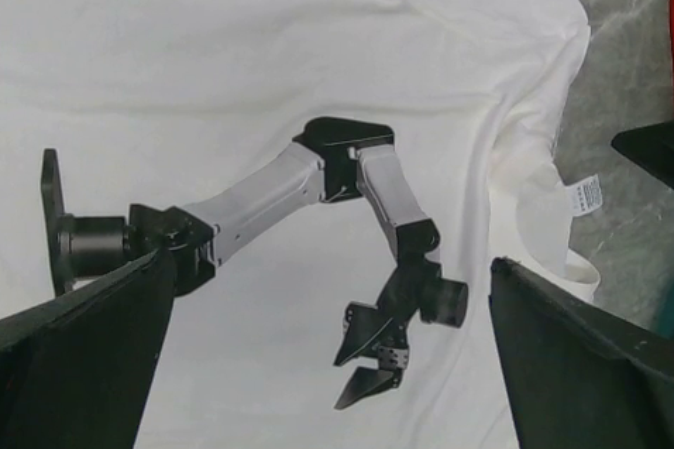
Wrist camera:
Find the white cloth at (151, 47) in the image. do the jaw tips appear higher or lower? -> In the image, the jaw tips appear lower than the white cloth at (151, 47).
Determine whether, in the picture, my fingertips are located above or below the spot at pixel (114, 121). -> In the picture, the fingertips are below the spot at pixel (114, 121).
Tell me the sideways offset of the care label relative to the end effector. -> I need to move sideways to line up with the care label, and the move is 21.9 centimeters right.
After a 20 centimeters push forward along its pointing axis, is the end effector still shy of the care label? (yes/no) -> Yes.
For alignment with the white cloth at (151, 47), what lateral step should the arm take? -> The left-right offset of the white cloth at (151, 47) with respect to the end effector is 12.5 centimeters left.
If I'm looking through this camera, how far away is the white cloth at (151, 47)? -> In this image, the depth of the white cloth at (151, 47) is roughly 35.2 centimeters.
